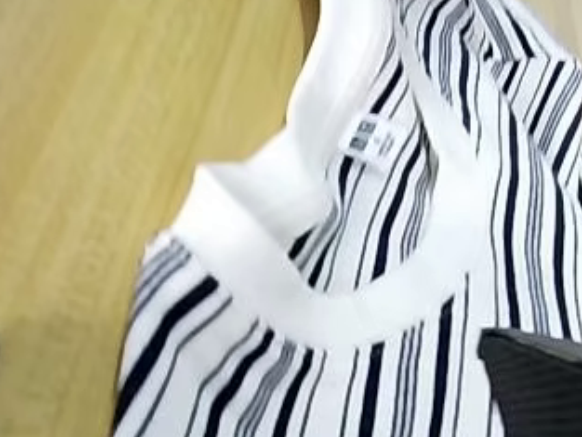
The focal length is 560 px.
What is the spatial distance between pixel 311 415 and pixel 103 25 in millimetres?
119

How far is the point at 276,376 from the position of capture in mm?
133

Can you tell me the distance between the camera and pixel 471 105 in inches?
9.49

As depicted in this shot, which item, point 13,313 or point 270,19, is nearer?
point 13,313

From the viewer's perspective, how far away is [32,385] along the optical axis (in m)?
0.099

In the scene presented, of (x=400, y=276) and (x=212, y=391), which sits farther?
(x=400, y=276)

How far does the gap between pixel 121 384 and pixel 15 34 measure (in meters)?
0.091

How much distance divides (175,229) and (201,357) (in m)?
0.034

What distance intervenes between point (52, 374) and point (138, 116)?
0.249 ft

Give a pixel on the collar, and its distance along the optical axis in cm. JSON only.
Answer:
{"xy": [322, 272], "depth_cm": 15.9}

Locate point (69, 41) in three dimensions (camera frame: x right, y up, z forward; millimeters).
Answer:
(-58, 46, 148)

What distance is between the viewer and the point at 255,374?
0.426 ft

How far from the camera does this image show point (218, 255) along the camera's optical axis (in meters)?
0.140

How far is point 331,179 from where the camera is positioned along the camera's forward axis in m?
0.181

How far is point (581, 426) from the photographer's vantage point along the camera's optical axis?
2.98 inches

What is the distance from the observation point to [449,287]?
182mm

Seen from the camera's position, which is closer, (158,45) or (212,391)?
(212,391)

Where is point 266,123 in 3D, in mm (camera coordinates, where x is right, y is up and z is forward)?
(-8, 29, 185)
